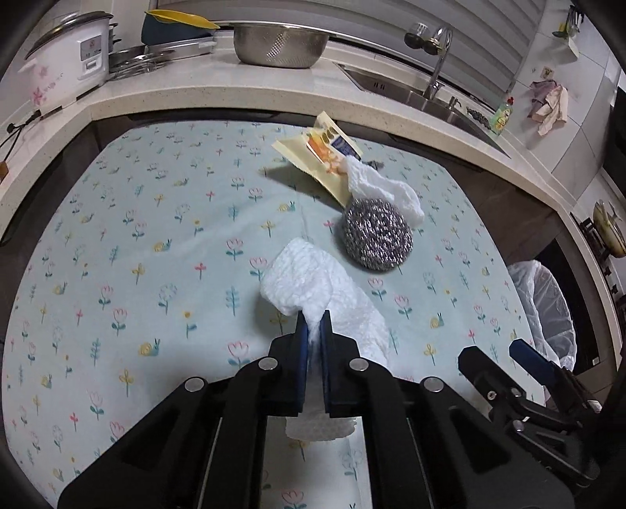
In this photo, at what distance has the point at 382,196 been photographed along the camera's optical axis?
24.0cm

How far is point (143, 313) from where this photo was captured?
0.157 m

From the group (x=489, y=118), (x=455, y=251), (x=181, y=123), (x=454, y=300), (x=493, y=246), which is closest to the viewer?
(x=454, y=300)

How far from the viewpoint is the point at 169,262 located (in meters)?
0.189

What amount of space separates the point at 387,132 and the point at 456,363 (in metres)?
0.403

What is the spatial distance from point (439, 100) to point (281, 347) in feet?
3.642

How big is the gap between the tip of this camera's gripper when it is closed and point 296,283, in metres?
0.021

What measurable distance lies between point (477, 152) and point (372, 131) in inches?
10.77

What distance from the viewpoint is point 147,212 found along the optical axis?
21.6cm

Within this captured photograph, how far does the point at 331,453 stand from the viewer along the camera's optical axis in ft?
0.414

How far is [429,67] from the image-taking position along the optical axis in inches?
28.57

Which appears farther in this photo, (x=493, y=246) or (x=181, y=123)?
(x=181, y=123)

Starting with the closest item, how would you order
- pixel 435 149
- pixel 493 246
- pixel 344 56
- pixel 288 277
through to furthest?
pixel 288 277 → pixel 493 246 → pixel 435 149 → pixel 344 56

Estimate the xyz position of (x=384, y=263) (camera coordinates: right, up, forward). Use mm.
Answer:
(65, -9, 217)

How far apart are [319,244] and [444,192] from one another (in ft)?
0.895

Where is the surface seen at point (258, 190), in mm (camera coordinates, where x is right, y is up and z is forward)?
(-64, 73, 265)

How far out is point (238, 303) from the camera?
0.600 ft

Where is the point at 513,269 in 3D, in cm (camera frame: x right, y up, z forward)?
(36.7, -2.8, 33.0)

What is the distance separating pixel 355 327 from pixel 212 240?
0.502ft

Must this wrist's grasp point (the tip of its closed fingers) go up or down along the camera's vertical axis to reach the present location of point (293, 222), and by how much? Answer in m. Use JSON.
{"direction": "up", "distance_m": 0.067}

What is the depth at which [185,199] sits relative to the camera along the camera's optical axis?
9.32 inches

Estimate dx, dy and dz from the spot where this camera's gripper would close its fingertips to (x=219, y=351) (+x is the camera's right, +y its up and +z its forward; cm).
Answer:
(-6.9, -3.7, 2.6)

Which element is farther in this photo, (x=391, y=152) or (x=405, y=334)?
(x=391, y=152)

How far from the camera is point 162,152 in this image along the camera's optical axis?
0.932 feet

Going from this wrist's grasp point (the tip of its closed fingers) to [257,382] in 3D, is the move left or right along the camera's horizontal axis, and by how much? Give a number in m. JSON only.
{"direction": "left", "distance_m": 0.017}

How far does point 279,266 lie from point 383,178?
6.25 inches

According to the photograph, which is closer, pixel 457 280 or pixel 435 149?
pixel 457 280
